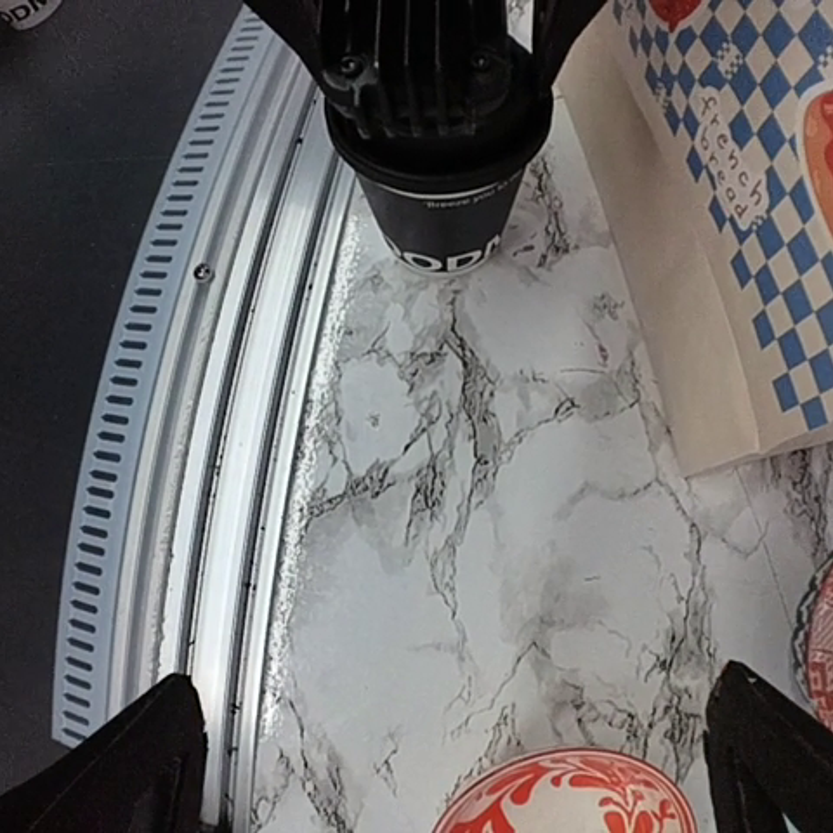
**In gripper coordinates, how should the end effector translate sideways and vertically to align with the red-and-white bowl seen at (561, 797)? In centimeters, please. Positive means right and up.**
(5.0, -17.6)

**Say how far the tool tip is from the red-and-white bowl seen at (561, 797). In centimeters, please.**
19.7

